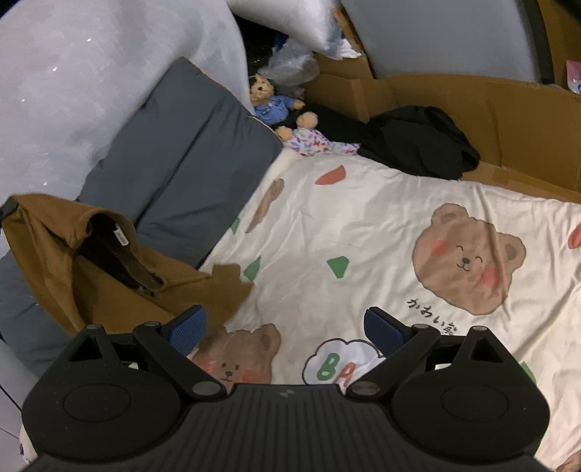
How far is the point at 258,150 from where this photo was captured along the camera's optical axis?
0.706m

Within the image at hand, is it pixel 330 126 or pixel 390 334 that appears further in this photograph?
pixel 330 126

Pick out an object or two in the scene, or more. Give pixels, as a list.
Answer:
- white tag (121,236)

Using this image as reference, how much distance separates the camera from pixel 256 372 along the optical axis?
0.439 metres

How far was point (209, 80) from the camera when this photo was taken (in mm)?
646

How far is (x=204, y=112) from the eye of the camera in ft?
2.086

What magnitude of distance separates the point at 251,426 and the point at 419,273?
1.431 ft

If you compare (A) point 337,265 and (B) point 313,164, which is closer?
(A) point 337,265

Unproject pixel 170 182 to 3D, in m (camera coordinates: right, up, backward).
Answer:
(-0.308, 0.165, -0.633)

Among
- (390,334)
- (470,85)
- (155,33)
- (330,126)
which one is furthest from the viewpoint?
(330,126)

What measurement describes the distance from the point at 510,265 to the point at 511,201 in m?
0.150

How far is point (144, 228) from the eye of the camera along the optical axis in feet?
2.053

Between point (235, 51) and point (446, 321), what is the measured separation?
0.882 m

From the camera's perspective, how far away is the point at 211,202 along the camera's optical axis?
0.687 m

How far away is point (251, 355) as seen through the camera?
46.9 cm

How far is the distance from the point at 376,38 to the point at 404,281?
2.013ft

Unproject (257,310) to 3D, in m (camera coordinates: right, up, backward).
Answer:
(-0.067, -0.129, -0.533)

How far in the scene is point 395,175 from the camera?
1.979 ft
